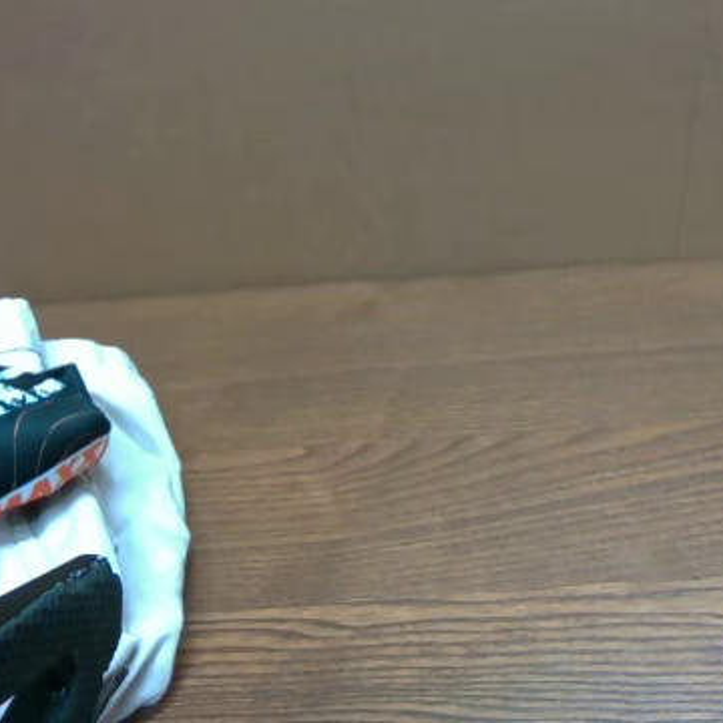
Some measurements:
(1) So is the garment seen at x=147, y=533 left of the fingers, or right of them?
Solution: I'm going with left.
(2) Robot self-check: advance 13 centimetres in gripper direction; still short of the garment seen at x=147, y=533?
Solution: Yes.
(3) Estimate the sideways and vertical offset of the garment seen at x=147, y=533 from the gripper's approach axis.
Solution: It's 13.5 centimetres left and 13.6 centimetres down in the gripper's frame.
